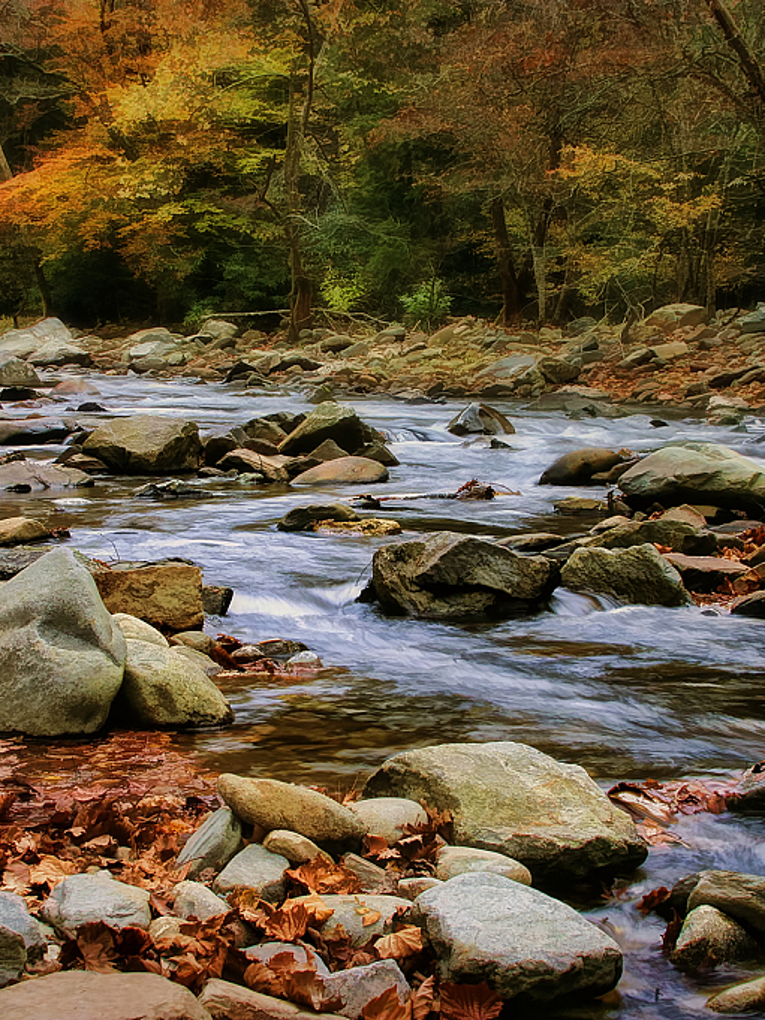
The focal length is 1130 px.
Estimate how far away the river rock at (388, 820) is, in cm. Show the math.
Edge pixels: (357, 818), (429, 818)
Physical size ≈ 24.1 cm
Size in pixels = 429 - 357 = 72 px
Depth = focal length * physical size / size in pixels = 1130 * 24.1 / 72 = 378.2 cm
